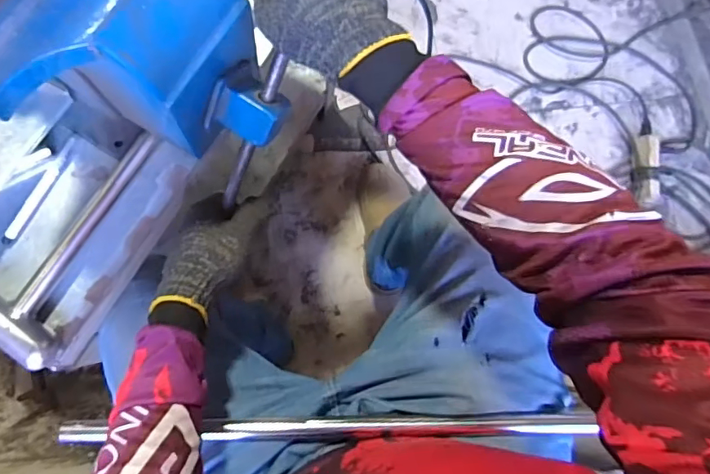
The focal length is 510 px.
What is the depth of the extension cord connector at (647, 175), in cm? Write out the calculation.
Endpoints: (648, 134), (648, 208)
Real size ≈ 15.0 cm
Size in pixels = 208 - 134 = 74 px
Depth = focal length × real size / size in pixels = 510 × 15.0 / 74 = 103.4 cm
